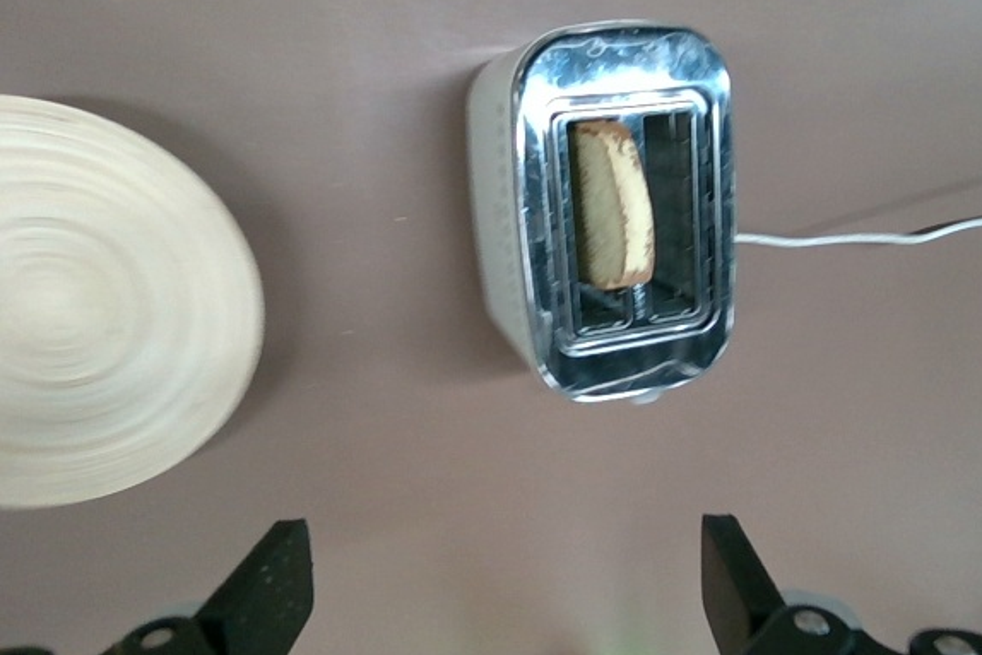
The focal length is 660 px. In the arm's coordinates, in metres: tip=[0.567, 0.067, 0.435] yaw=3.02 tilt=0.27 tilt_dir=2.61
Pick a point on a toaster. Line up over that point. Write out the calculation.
Toaster: pixel (656, 79)
Where the gripper would land: (410, 251)
Gap right in the image ≈ 0.147 m
Gap up in the image ≈ 0.130 m
Image right, in the arm's axes = (cos(yaw), sin(yaw)) = (cos(3.02), sin(3.02)) = (-0.993, 0.121)
Image up, in the arm's axes = (-sin(yaw), cos(yaw)) = (-0.121, -0.993)
Move = gap right · image right + gap up · image up = 0.147 · (-0.993, 0.121) + 0.130 · (-0.121, -0.993) = (-0.162, -0.111) m
Goal = tip + move = (0.567, 0.067) + (-0.162, -0.111) = (0.405, -0.044) m
Distance to move = √((-0.162)² + (-0.111)²) = 0.196 m
Lined up before the move (within 0.02 m)? 0.196 ≥ 0.02, so no
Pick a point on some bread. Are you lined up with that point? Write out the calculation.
Bread: pixel (613, 209)
Where the gripper would land: (410, 251)
Gap right in the image ≈ 0.111 m
Gap up in the image ≈ 0.052 m
Image right, in the arm's axes = (cos(yaw), sin(yaw)) = (cos(3.02), sin(3.02)) = (-0.993, 0.121)
Image up, in the arm's axes = (-sin(yaw), cos(yaw)) = (-0.121, -0.993)
Move = gap right · image right + gap up · image up = 0.111 · (-0.993, 0.121) + 0.052 · (-0.121, -0.993) = (-0.117, -0.038) m
Goal = tip + move = (0.567, 0.067) + (-0.117, -0.038) = (0.450, 0.029) m
Distance to move = √((-0.117)² + (-0.038)²) = 0.123 m
Lined up (within 0.02 m)? 0.123 ≥ 0.02, so no
